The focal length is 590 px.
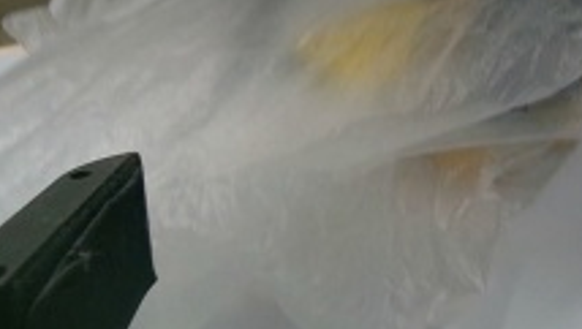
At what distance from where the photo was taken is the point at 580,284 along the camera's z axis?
23.6 cm

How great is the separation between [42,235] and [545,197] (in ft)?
0.858

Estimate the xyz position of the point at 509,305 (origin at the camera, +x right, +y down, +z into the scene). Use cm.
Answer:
(8.5, 5.5, 22.6)

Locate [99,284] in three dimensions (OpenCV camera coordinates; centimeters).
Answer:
(-2.6, 1.6, 8.3)

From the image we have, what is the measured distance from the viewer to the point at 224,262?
0.789ft

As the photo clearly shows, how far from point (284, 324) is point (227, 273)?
1.33 inches

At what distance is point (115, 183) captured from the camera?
0.302 feet

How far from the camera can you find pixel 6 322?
0.216ft

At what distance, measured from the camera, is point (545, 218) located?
0.892 ft

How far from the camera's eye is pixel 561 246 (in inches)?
10.04

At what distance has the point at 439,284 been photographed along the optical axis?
8.95 inches

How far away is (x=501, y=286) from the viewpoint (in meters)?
0.235

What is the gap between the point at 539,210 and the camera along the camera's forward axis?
0.908ft

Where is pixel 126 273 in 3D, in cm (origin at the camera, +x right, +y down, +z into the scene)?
(-2.5, 1.6, 9.1)

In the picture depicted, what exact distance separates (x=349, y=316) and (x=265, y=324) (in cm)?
3.2
